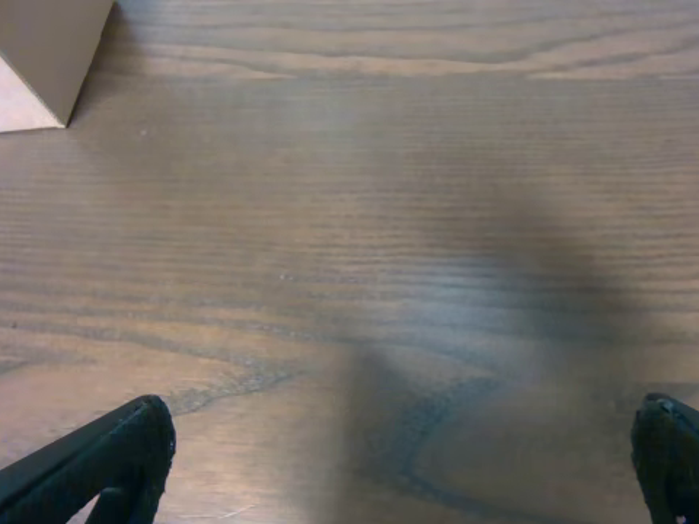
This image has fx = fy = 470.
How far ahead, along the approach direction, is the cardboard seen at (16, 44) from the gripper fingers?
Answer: 0.189 m more.
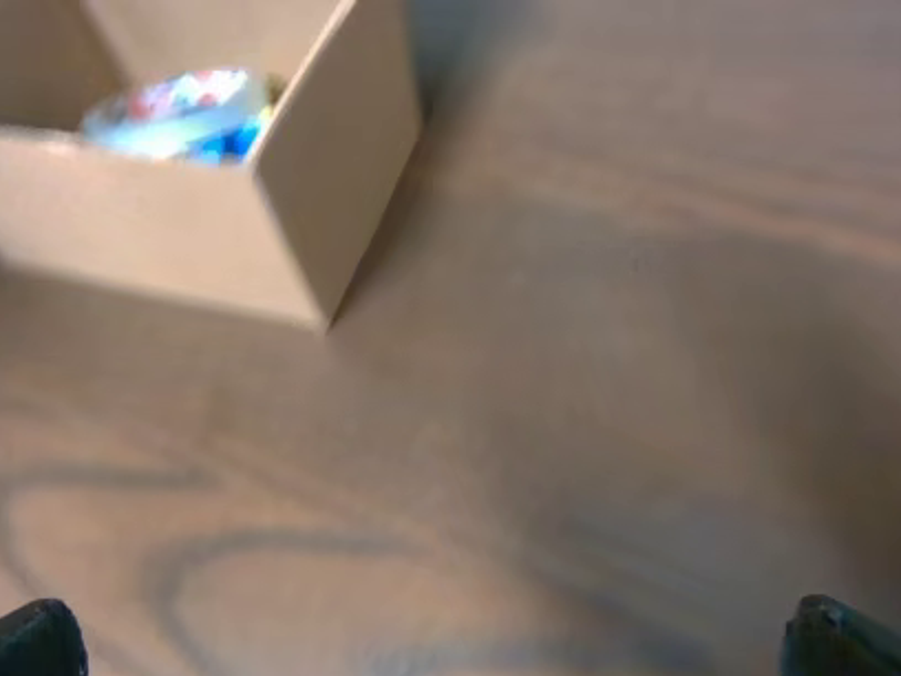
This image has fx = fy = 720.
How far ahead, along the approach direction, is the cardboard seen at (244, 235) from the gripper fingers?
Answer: 0.211 m more.
